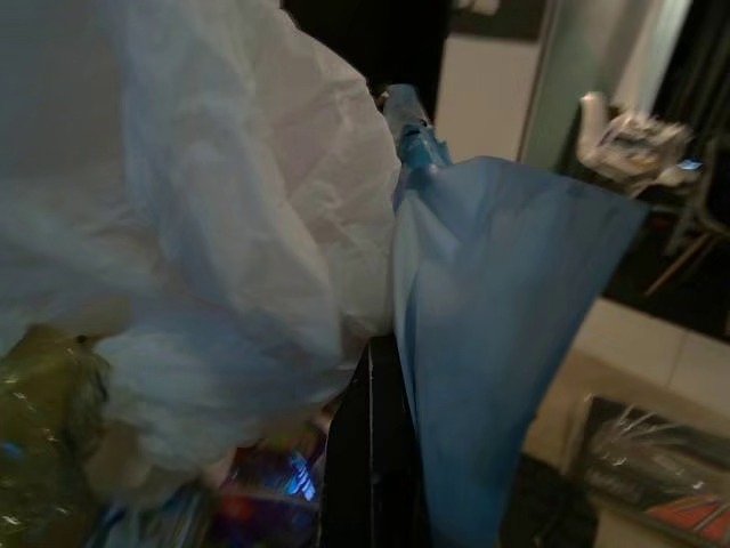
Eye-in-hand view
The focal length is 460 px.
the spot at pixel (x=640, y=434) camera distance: 407 mm
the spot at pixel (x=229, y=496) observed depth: 270 mm
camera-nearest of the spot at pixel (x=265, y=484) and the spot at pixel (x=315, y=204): The spot at pixel (x=315, y=204)
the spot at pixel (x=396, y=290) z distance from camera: 78 mm
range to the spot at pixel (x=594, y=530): 312 mm
